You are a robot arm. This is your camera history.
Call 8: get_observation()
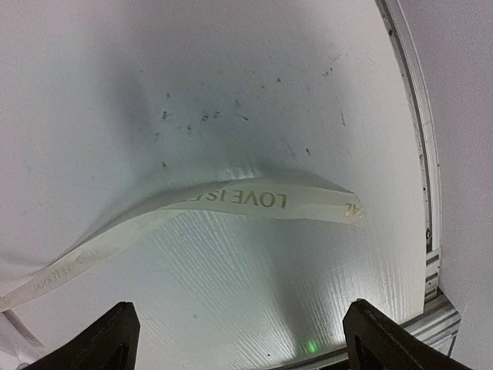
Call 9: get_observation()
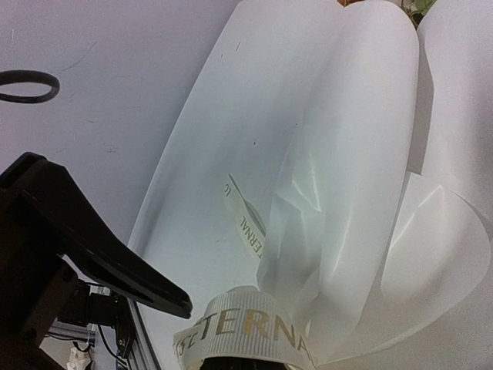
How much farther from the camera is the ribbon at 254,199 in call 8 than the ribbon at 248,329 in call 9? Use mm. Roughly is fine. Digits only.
112
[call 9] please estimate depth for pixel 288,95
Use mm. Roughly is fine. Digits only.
277
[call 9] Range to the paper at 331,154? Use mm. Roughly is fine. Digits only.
92
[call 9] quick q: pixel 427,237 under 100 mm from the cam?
yes
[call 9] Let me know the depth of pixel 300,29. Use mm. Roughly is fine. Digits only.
303
